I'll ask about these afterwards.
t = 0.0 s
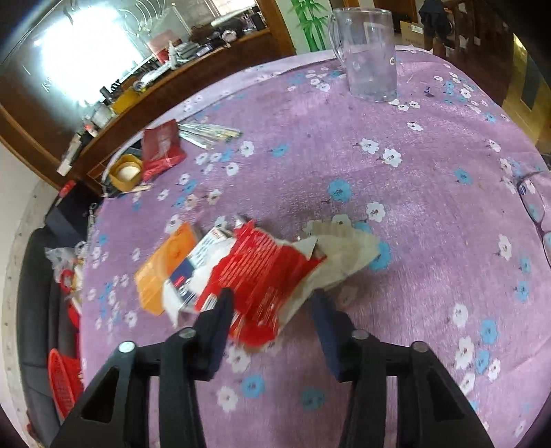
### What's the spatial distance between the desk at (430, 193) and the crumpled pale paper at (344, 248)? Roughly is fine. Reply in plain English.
Somewhere around 12 cm.

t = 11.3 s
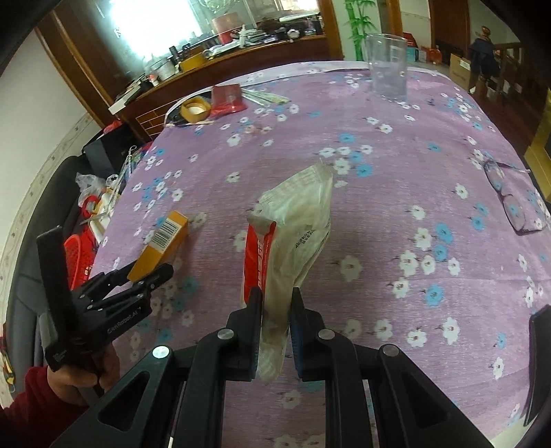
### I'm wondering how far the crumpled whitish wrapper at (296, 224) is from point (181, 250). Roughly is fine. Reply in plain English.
The distance is about 22 cm.

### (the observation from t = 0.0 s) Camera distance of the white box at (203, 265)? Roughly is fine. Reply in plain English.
I'd estimate 17 cm.

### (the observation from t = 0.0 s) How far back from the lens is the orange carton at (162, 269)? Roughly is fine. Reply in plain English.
20 cm or so.

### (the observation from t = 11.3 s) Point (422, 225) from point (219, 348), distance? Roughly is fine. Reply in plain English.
Around 24 cm, point to point.

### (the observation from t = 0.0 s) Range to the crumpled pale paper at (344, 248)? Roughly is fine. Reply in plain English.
Estimated at 14 cm.

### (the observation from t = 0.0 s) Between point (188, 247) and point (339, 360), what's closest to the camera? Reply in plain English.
Point (339, 360), it seems.

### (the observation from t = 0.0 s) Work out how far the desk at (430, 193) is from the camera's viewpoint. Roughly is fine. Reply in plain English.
I'd say 16 cm.

